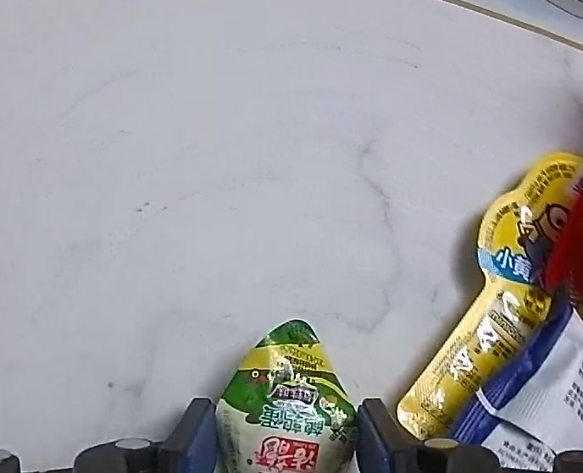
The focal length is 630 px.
Q: Is it pixel (197, 383) or pixel (176, 133) that's farther from the camera?
A: pixel (176, 133)
Q: What's farther from the viewpoint: pixel (229, 228) or pixel (370, 407)?
A: pixel (229, 228)
Q: Measure how far pixel (176, 133) and pixel (197, 383) are from each other. (in cm)
A: 8.2
